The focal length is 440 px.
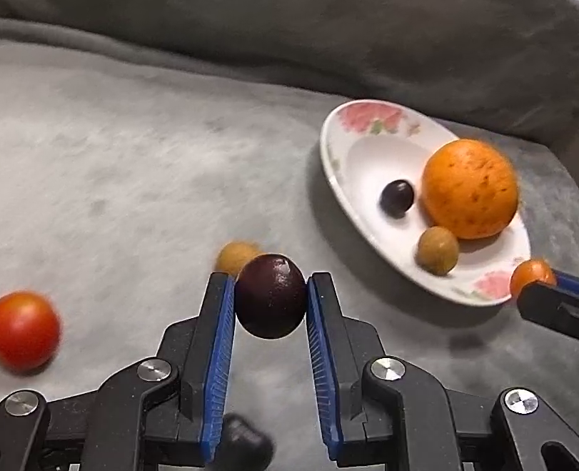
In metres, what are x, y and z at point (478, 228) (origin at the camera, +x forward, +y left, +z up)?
(0.282, -0.130, 0.002)

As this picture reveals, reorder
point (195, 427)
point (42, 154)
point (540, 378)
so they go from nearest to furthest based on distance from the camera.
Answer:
point (195, 427), point (42, 154), point (540, 378)

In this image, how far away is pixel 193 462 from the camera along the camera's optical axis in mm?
73

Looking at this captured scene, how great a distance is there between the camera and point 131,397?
0.246 ft

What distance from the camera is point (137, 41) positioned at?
296 millimetres

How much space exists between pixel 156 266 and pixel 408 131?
233mm

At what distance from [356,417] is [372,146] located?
0.268 m

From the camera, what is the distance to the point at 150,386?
78 mm

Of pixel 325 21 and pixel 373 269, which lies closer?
pixel 373 269

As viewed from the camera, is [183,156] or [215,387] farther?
[183,156]

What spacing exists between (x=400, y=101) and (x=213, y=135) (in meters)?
0.210

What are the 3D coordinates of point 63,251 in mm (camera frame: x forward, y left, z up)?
(189, 107, -10)

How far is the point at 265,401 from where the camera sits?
0.187m

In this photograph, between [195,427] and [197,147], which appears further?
[197,147]

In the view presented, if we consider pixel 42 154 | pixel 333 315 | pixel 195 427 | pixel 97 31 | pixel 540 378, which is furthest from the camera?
pixel 97 31

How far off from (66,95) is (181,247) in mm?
131

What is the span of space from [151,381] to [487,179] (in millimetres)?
261

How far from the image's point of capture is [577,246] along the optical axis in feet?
1.292

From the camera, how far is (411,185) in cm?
29.0

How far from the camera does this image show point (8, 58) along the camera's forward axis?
9.45 inches

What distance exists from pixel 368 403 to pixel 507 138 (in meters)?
0.490

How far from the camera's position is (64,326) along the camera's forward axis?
0.170 m

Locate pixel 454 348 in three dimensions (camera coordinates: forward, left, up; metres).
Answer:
(0.247, -0.099, -0.070)
